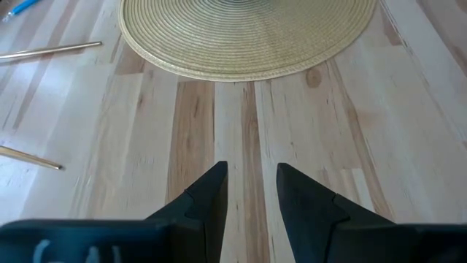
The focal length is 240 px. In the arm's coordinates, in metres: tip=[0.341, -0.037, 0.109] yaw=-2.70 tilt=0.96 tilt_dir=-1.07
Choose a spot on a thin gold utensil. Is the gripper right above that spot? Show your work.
Thin gold utensil: at (15, 155)
Where the gripper would land: (258, 228)
Offset right in the picture ~ -0.250 m
Offset up in the picture ~ 0.075 m
Picture right, in the arm's axes = (cos(yaw), sin(yaw)) = (cos(-2.70), sin(-2.70)) = (-0.904, -0.427)
Picture up, in the arm's axes = (-sin(yaw), cos(yaw)) = (0.427, -0.904)
Move = offset right * picture right + offset up * picture up = -0.250 * (-0.904, -0.427) + 0.075 * (0.427, -0.904) = (0.258, 0.039) m
Goal = tip + move = (0.341, -0.037) + (0.258, 0.039) = (0.599, 0.002) m
Distance to move = sqrt(0.258**2 + 0.039**2) = 0.261 m
Lined up (within 0.02 m)? 0.261 >= 0.02, so no
